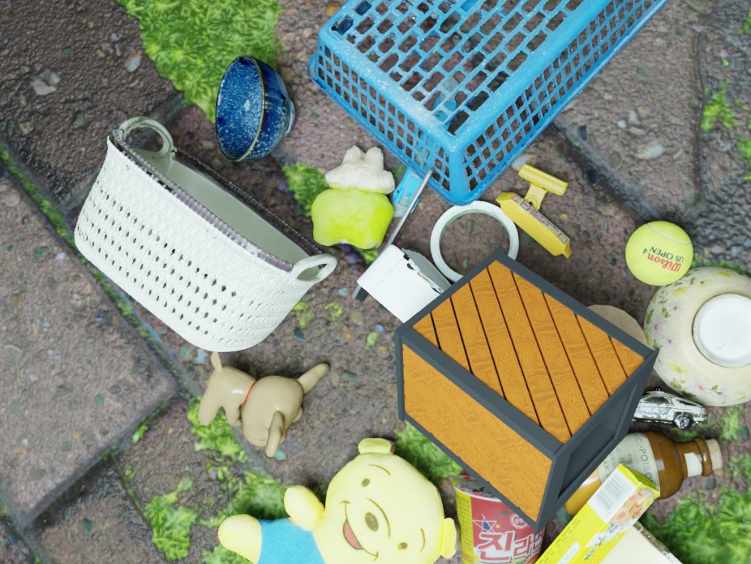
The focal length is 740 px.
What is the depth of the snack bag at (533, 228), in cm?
79.2
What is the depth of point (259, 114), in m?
0.796
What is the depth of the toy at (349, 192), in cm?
81.7
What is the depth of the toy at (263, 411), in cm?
77.7
